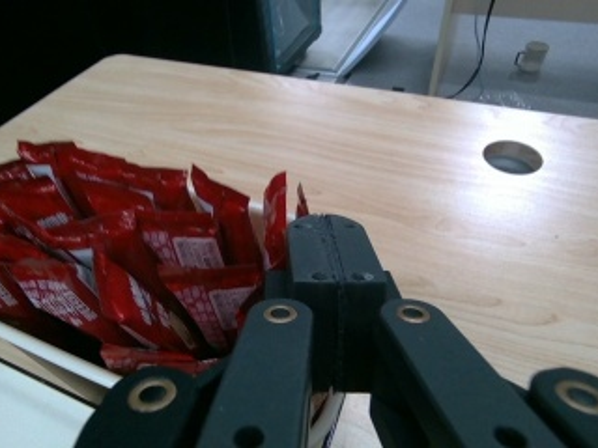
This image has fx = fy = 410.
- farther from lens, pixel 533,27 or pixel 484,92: Pixel 533,27.
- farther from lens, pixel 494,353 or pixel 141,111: Pixel 141,111.
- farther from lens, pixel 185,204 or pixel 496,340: Pixel 496,340.
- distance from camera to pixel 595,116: 1447 mm.
